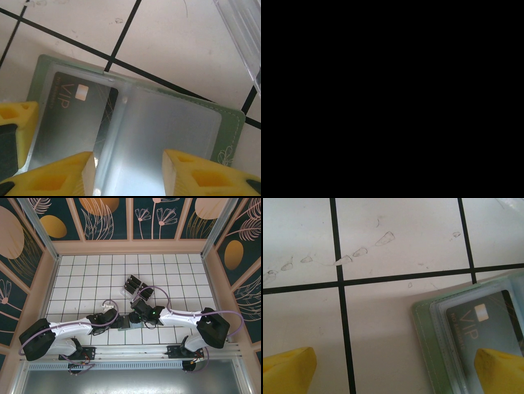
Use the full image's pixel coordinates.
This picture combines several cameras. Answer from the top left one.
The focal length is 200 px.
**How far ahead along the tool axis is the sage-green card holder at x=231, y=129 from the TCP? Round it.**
roughly 4cm

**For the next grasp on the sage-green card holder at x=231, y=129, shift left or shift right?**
right

